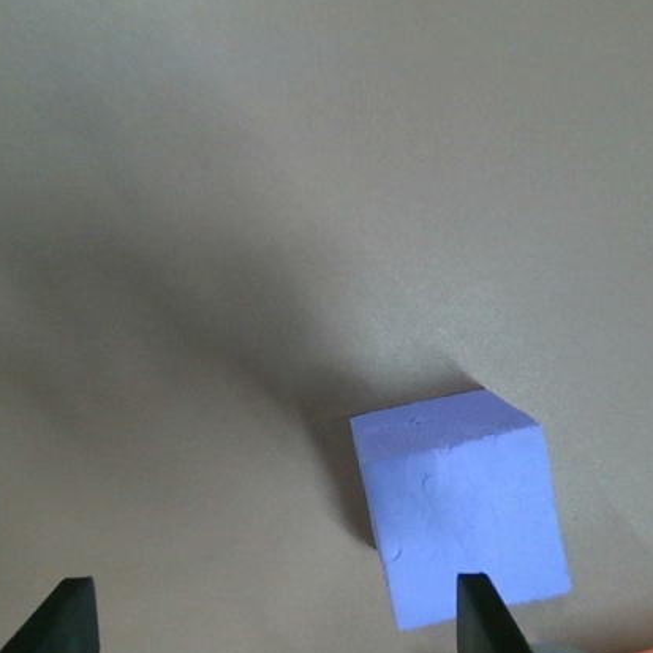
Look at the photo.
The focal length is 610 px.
- Test item: indicate whether the purple block at x=467, y=511 is located left or right of the gripper.
= right
- Tell me whether the purple block at x=467, y=511 is above or below the gripper axis in the wrist view, and how far. Use inches. Positive means up.
= 0.3
- Approach-axis distance from fingertips to the purple block at x=467, y=511, please. Use inches.
= 1.3
